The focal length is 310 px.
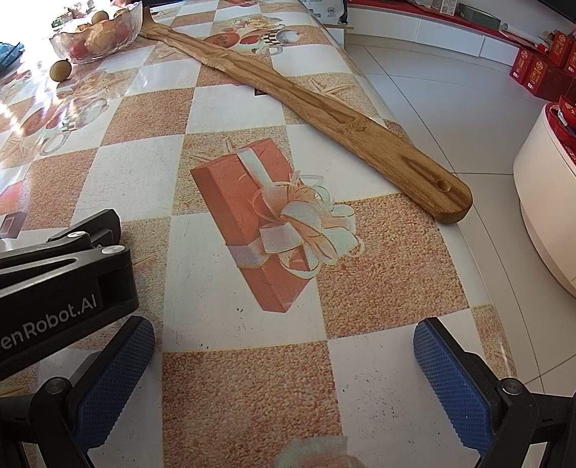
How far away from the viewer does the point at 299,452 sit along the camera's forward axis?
8.8cm

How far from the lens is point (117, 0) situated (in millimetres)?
755

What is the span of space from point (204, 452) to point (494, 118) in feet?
5.580

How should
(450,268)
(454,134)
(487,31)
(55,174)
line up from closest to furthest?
(450,268) < (55,174) < (454,134) < (487,31)

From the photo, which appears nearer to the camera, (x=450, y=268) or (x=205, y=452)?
(x=205, y=452)

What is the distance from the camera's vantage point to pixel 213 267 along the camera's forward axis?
12.9 centimetres

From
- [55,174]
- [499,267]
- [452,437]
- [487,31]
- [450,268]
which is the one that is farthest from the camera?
[487,31]

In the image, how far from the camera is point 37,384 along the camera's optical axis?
3.58 inches

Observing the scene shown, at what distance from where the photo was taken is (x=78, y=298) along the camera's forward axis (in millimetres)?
72

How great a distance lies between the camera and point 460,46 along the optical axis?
1.614 meters

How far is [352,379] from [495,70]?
2565 mm

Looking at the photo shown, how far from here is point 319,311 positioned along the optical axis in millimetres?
119

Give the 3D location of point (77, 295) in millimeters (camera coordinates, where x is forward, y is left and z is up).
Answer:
(71, 58, -17)

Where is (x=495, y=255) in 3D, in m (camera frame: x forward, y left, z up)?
(0.781, -0.614, -0.066)

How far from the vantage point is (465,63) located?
164.7cm

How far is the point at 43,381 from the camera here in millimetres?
92

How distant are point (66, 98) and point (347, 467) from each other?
0.340m

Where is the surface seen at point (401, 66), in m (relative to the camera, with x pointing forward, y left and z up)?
(1.453, -0.626, 0.913)

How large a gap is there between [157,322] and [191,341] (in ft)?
0.054

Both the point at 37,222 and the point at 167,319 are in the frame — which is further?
the point at 37,222

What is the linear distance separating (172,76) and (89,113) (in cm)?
7.8

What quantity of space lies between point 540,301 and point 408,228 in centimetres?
90.8

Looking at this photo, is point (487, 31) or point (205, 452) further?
point (487, 31)
